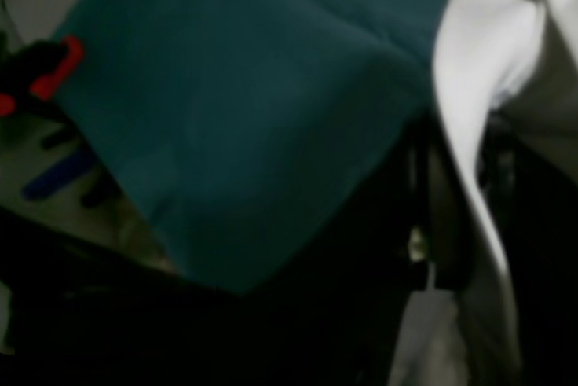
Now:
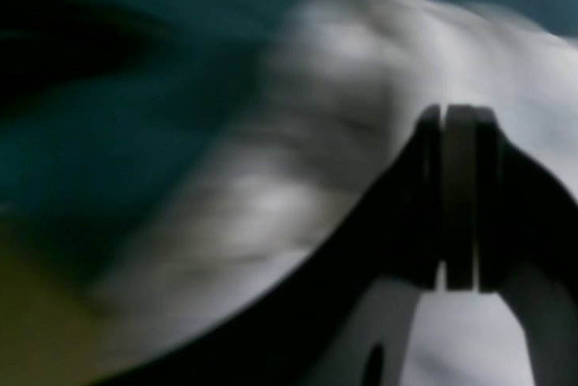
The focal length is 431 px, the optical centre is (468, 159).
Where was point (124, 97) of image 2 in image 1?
[288, 141]
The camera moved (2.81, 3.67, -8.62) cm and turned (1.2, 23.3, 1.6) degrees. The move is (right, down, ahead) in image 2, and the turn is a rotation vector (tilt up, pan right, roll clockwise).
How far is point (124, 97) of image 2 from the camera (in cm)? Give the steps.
Match in image 1: (288, 141)
Lens distortion: small
Without the rotation = (288, 141) rotated by (-1.2, -23.3, -1.6) degrees = (22, 155)
Parallax in x = 22 - 124 = -102 px
Pixels from centre = 22 - 468 = -446 px
Depth = (focal length * move right - pixels from centre * move ahead) / parallax = (431 * 2.81 - (-446) * (-8.62)) / (-102) = (1211.11 - 3844.52) / (-102) = -2633.41 / (-102) = 25.8 cm
